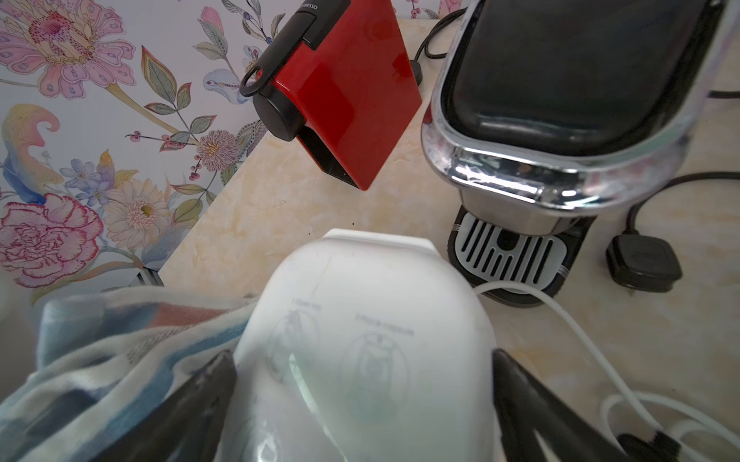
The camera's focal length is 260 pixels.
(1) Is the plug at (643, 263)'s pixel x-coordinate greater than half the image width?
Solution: yes
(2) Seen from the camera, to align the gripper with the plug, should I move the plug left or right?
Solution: left
